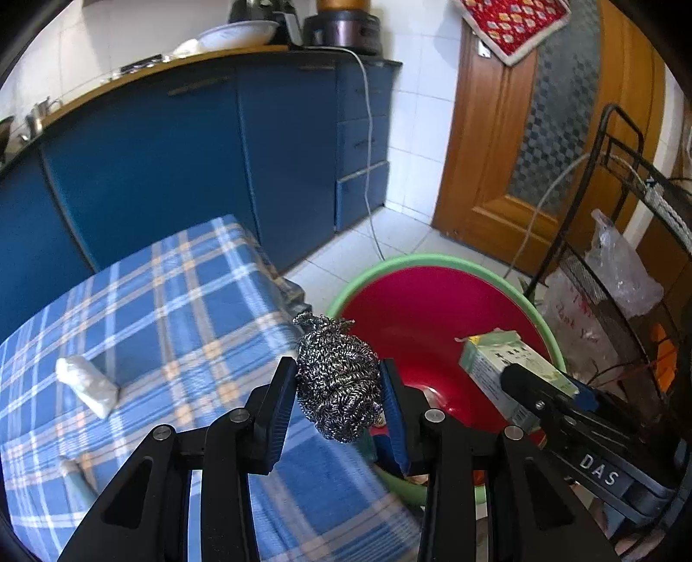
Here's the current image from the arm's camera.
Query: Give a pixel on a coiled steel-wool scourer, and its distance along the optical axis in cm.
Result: <340, 381>, 10.6 cm
